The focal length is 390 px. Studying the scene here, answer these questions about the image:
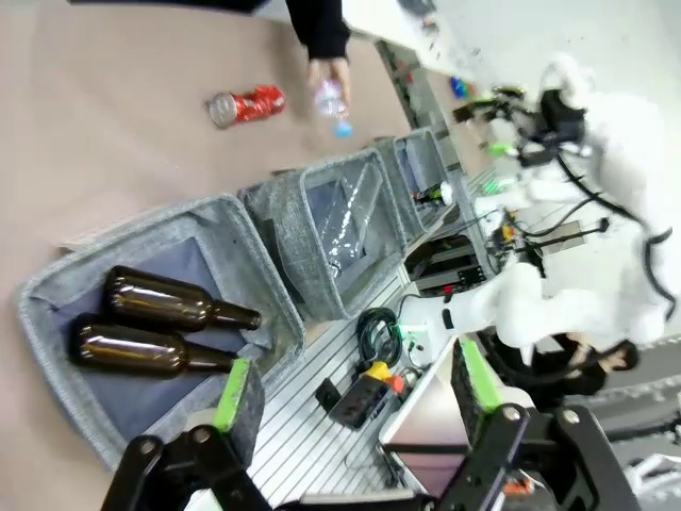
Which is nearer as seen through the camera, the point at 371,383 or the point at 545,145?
the point at 545,145

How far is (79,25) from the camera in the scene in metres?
0.355

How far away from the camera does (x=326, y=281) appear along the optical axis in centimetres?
50.7

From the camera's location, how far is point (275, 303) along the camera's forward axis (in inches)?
19.01

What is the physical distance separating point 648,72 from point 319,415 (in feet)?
10.810

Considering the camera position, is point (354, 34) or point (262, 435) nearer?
point (262, 435)

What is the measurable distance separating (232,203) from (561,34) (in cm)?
324.3

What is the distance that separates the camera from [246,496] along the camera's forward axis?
0.073m

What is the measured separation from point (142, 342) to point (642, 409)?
3682 mm

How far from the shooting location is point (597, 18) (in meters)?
2.124

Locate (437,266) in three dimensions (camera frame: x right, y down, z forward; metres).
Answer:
(0.612, 0.034, 2.376)

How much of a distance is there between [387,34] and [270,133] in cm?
88.4

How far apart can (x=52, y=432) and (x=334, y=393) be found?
2.009ft

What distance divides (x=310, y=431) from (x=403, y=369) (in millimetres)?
385

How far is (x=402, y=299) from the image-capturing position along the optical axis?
1.108m

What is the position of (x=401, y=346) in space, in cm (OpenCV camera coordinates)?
(16.4, 22.9, 101.0)

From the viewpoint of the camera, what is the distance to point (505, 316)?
2.768 ft

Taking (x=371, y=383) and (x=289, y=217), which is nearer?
(x=289, y=217)

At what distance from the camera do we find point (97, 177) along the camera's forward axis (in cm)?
37.2

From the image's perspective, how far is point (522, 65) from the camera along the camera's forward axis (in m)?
2.660

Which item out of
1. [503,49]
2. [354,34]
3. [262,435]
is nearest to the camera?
[262,435]

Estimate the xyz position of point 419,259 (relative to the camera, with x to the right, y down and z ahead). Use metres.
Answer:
(0.515, -0.013, 2.473)

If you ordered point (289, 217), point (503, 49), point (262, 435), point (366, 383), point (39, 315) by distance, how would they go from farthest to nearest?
point (503, 49) → point (366, 383) → point (262, 435) → point (289, 217) → point (39, 315)
